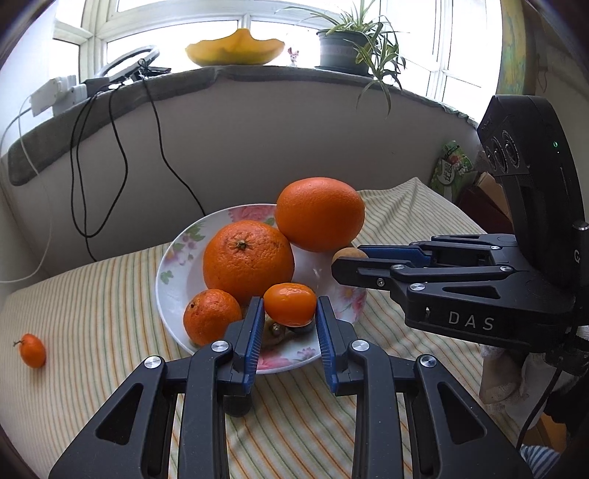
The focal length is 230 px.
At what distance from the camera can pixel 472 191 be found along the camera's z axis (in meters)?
0.59

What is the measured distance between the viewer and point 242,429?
0.11 metres

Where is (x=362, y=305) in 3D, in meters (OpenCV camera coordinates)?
(0.054, 0.045, 0.160)

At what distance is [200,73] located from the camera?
9.72 inches

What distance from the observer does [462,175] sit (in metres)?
0.57

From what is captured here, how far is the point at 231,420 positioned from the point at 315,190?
183mm

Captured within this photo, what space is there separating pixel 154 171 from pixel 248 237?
266mm

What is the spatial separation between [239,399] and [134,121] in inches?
14.48

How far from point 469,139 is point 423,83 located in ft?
3.71

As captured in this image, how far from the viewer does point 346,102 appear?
1.265 ft

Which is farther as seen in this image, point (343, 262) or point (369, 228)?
point (369, 228)

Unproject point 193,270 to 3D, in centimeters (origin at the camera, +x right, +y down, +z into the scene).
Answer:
(-8.9, 2.3, 19.4)

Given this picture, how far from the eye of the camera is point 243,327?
0.300ft

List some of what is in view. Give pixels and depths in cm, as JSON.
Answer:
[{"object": "mandarin", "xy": [290, 304], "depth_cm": 11.0}, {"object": "big orange", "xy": [319, 213], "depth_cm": 17.1}]

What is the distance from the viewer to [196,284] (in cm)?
18.7

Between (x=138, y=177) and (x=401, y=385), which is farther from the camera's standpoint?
(x=138, y=177)

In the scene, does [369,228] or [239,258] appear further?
[369,228]

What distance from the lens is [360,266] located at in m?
0.13
